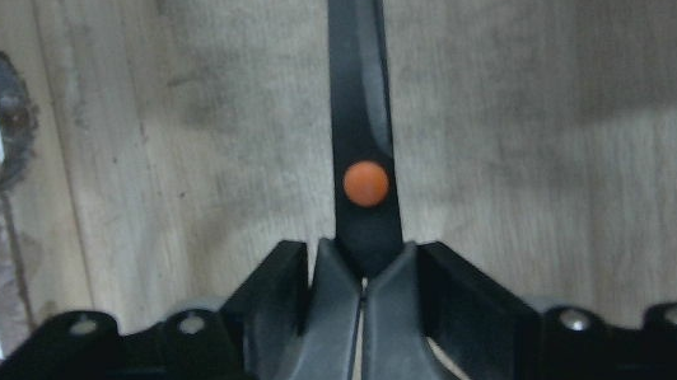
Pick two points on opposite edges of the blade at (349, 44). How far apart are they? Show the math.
Physical size ≈ 1.3 cm
Opposite edges: (330, 46), (384, 43)
Size in pixels = √((384 - 330)² + (46 - 43)²) = 54 px
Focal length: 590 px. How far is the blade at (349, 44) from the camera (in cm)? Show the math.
Depth = focal length · physical size / size in pixels = 590 · 1.3 / 54 = 14.2 cm
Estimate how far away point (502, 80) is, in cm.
20.7
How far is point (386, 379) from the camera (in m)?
0.126
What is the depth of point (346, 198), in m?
0.139
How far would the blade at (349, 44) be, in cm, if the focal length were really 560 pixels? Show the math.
Depth = focal length · physical size / size in pixels = 560 · 1.3 / 54 = 13.5 cm
